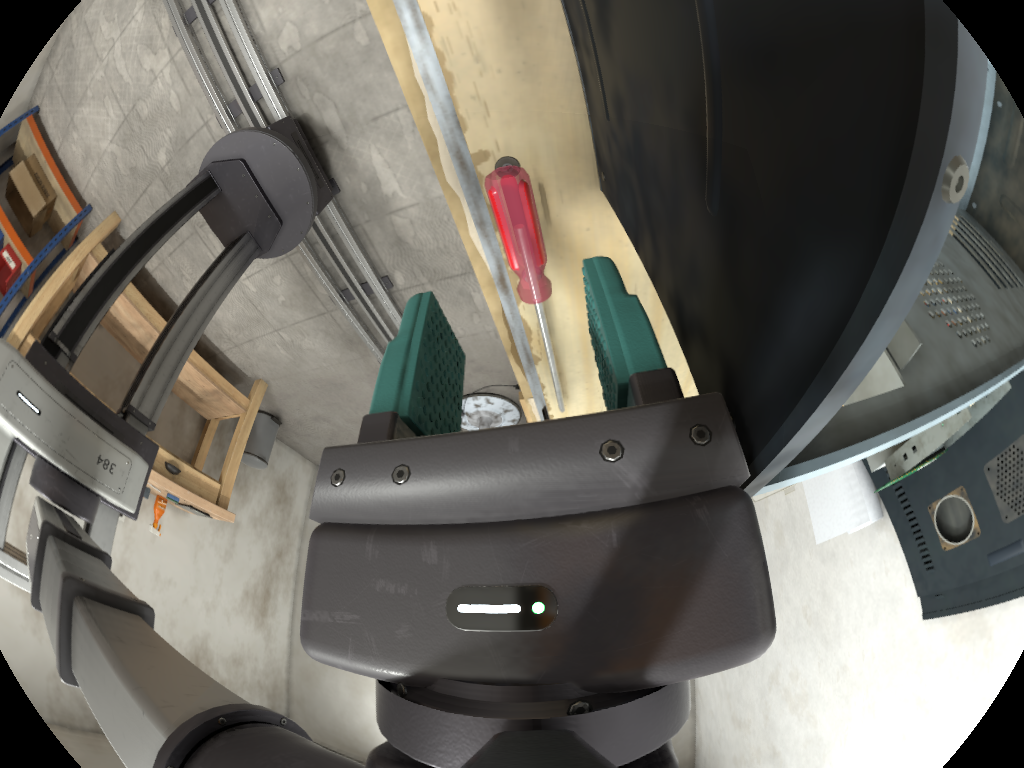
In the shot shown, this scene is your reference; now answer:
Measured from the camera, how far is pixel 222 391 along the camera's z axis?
145.3cm

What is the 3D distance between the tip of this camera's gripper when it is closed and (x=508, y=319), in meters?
0.147

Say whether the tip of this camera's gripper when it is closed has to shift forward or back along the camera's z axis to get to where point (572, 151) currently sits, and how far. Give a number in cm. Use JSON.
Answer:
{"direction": "forward", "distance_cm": 2.6}

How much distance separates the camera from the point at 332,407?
2019 millimetres

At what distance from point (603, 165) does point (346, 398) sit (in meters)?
2.084

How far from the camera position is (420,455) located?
7.1 cm

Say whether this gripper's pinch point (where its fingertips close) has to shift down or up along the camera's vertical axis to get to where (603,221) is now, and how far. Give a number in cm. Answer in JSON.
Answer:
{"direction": "up", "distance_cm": 7.1}

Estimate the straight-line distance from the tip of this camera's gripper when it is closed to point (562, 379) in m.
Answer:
0.196

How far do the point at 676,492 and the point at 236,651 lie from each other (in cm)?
297.1

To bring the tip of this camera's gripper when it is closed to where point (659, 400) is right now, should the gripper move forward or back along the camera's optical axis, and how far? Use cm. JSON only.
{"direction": "back", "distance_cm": 5.8}

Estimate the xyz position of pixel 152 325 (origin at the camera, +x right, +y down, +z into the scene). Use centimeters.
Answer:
(-172.5, -28.1, 100.9)

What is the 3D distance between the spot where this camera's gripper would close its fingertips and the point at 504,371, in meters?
1.633

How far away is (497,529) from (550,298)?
20.4 centimetres

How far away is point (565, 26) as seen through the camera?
9.8 cm

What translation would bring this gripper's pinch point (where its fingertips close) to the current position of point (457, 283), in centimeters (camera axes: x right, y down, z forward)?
(-21.4, -36.5, 117.7)

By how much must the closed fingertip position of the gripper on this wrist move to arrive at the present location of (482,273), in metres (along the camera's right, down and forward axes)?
(-0.024, -0.058, 0.129)

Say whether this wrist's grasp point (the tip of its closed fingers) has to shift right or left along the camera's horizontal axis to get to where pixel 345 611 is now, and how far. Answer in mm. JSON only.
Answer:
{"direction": "left", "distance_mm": 35}

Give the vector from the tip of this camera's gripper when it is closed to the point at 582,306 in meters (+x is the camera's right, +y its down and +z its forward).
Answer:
(0.050, -0.030, 0.118)

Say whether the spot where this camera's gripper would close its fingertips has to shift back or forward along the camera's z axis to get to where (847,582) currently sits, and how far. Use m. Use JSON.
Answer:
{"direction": "forward", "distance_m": 0.263}

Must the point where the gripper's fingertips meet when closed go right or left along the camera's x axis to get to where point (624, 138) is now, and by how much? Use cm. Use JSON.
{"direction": "right", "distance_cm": 3.7}
